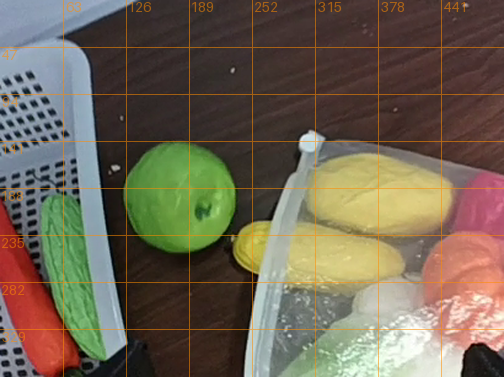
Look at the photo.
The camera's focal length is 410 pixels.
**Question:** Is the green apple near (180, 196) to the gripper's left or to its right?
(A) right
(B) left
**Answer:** B

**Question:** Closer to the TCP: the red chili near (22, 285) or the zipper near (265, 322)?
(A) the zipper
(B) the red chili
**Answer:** A

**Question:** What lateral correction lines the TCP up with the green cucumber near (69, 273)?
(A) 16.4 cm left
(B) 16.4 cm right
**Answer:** A

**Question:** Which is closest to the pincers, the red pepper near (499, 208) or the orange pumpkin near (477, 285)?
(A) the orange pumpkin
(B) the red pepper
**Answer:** A

